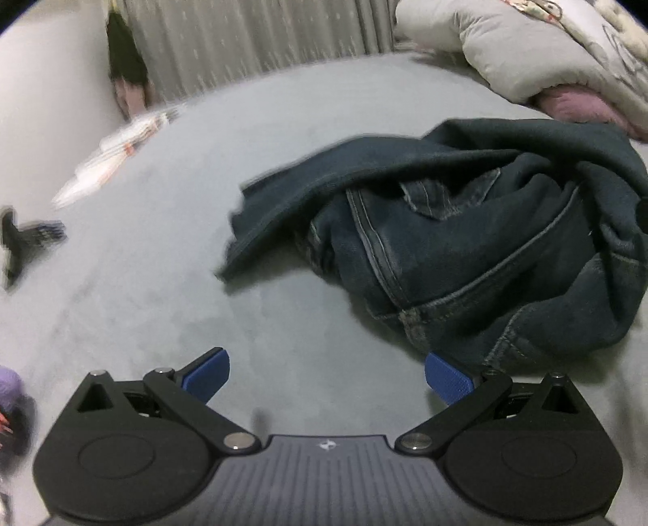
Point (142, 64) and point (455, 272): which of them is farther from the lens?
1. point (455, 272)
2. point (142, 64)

2

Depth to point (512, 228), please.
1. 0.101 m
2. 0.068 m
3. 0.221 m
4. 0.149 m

4

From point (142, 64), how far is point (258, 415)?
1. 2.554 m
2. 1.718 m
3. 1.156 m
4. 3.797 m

1

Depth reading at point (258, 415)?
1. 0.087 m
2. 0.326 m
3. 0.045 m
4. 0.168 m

4

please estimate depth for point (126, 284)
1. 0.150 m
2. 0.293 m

2

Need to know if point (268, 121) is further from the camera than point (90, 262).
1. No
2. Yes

2

